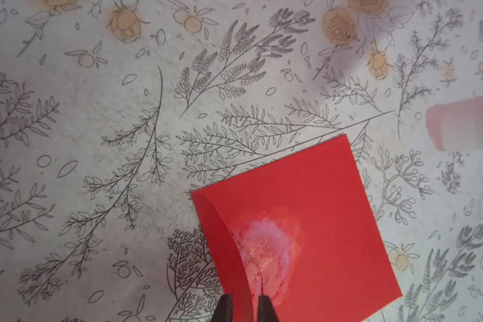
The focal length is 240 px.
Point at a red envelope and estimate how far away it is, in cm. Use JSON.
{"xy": [288, 224], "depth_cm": 14.0}
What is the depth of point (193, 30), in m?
0.144
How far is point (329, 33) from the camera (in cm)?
16.7
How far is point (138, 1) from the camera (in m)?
0.138
